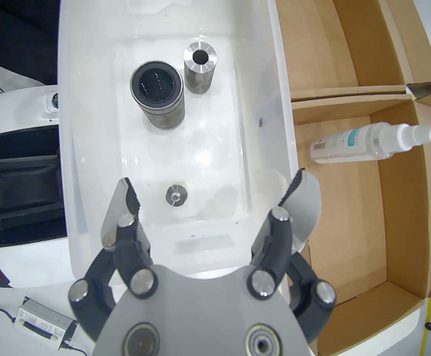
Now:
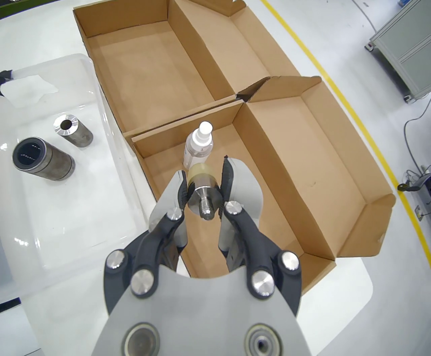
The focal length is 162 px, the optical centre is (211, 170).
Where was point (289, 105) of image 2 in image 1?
out of view
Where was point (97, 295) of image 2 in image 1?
[183, 271]
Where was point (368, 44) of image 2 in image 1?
out of view
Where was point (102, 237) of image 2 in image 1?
[202, 210]
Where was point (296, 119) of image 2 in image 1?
out of view
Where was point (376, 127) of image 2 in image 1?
out of view
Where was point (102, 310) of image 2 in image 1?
hidden
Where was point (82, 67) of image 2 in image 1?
out of view
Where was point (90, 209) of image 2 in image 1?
[194, 175]
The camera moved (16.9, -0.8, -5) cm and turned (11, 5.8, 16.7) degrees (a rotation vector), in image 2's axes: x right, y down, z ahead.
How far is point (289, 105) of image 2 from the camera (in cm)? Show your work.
Same point in image 1: out of view, so can't triangulate
Estimated depth ≈ 35.5 cm
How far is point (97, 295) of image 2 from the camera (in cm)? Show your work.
Same point in image 1: (183, 271)
Lens distortion: too large to triangulate
Estimated depth ≈ 23.9 cm
